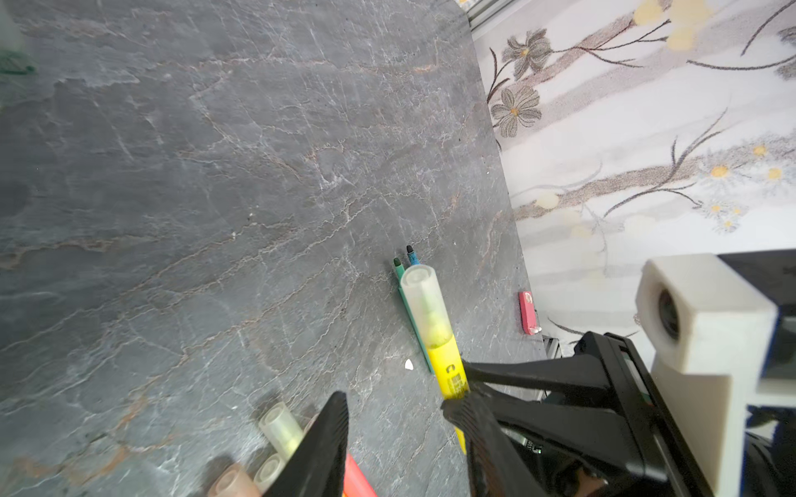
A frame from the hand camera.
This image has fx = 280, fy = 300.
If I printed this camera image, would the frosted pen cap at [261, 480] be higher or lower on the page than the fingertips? Lower
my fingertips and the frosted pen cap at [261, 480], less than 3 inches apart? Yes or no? No
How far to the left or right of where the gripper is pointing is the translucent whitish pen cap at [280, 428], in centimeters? Left 6.9 centimeters
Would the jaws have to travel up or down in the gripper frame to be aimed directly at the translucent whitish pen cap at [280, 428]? Down
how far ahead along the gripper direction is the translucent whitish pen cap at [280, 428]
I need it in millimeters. 34 millimeters
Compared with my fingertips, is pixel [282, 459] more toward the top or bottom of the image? Bottom
